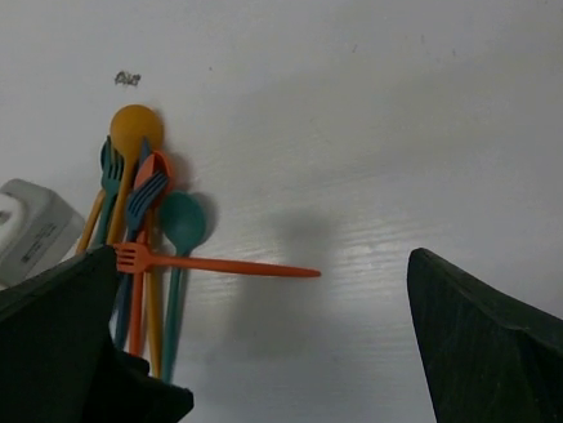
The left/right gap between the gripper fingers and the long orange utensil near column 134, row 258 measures 105 mm to the left.
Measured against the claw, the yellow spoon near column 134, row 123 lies left.
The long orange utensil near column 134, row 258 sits 384 mm from the camera.
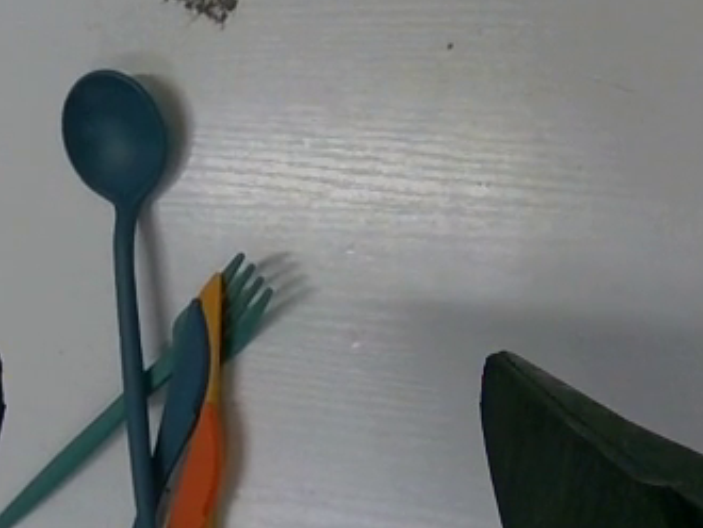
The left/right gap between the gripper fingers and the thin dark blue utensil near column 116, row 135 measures 46 mm to the left.
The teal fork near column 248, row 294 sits 268 mm from the camera.
